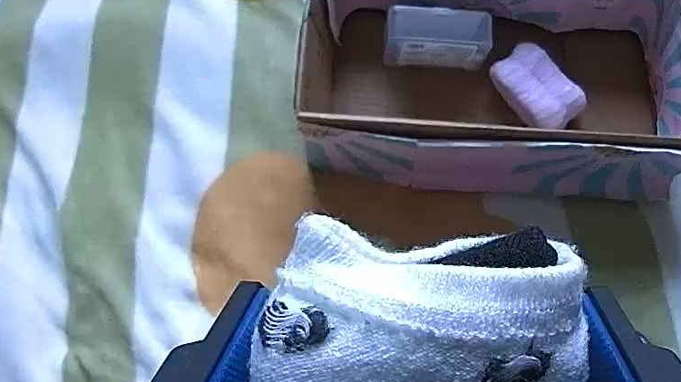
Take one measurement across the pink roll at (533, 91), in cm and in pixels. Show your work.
True span ≈ 5.7 cm
Edges: (513, 111), (559, 67)
Apparent span = √((559 - 513)² + (111 - 67)²) = 64 px
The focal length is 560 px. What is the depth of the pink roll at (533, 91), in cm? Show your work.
Depth = focal length · true span / apparent span = 560 · 5.7 / 64 = 49.9 cm
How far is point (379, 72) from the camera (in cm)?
50.1
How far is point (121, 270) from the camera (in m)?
0.406
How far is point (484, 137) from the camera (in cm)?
39.5
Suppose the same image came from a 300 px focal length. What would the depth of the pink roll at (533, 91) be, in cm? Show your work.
Depth = focal length · true span / apparent span = 300 · 5.7 / 64 = 26.7 cm
